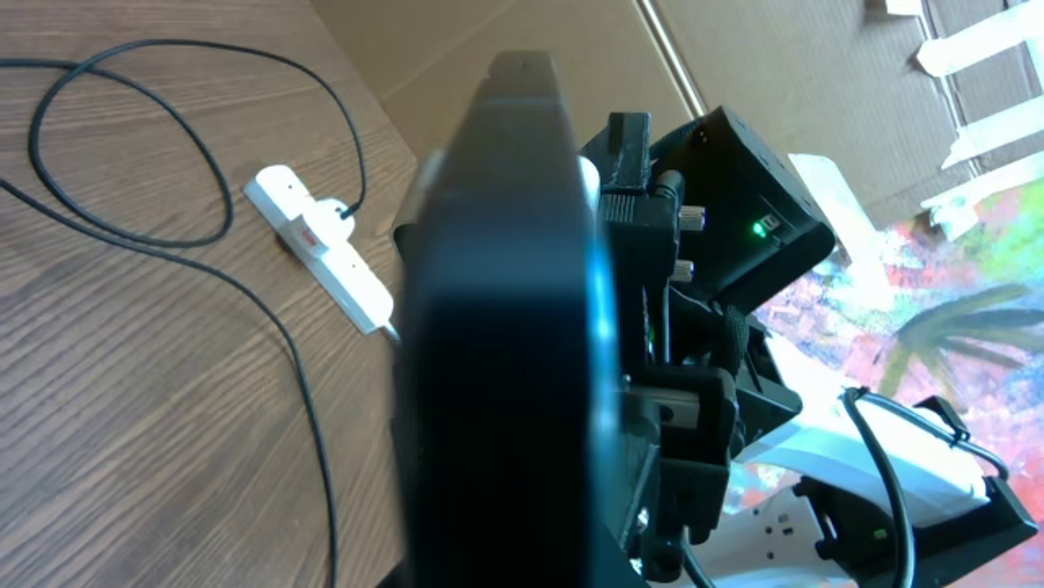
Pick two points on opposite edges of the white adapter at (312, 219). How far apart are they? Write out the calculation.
True size: about 20.1 cm
Edges: (267, 167), (390, 311)
Size in pixels = sqrt((390 - 267)^2 + (311 - 167)^2) = 189 px
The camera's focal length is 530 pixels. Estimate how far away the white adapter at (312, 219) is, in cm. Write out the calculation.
Distance = focal length * true size / size in pixels = 530 * 20.1 / 189 = 56.4 cm
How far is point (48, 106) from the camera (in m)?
0.408
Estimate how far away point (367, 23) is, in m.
0.838
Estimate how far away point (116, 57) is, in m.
0.480
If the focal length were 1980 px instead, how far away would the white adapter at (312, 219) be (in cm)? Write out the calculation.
Distance = focal length * true size / size in pixels = 1980 * 20.1 / 189 = 210.6 cm
